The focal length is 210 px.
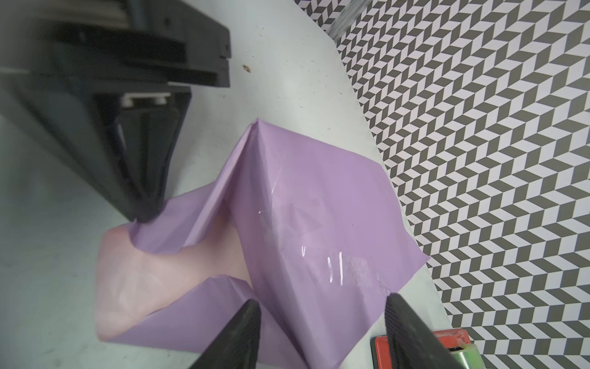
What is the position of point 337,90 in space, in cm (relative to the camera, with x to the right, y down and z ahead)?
(6.5, -25.6, 55.3)

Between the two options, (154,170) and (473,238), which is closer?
(154,170)

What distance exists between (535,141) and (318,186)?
1.621 ft

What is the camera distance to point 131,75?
0.292 ft

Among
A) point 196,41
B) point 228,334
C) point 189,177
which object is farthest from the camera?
point 189,177

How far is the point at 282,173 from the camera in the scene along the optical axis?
120 millimetres

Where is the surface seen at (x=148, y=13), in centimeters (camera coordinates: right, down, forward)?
(-5.6, -5.6, 6.9)

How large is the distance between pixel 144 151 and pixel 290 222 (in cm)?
9.4

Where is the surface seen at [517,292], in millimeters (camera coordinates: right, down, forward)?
(388, 178, 394)

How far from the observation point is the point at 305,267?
10.9 cm

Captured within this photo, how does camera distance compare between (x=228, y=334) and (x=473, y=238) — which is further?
(x=473, y=238)

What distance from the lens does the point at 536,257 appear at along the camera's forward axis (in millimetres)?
380

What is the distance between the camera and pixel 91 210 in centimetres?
12.1

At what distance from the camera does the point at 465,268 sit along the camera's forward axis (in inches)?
17.57

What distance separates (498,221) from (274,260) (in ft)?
1.638

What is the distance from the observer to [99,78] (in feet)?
0.258

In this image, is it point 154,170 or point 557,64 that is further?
point 557,64

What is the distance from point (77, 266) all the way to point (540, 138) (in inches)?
24.77

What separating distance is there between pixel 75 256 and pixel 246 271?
9.9 cm

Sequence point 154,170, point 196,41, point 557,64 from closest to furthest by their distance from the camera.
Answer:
1. point 196,41
2. point 154,170
3. point 557,64

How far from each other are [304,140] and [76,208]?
0.139 meters

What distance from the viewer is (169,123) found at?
120mm

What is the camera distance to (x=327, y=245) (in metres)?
0.121
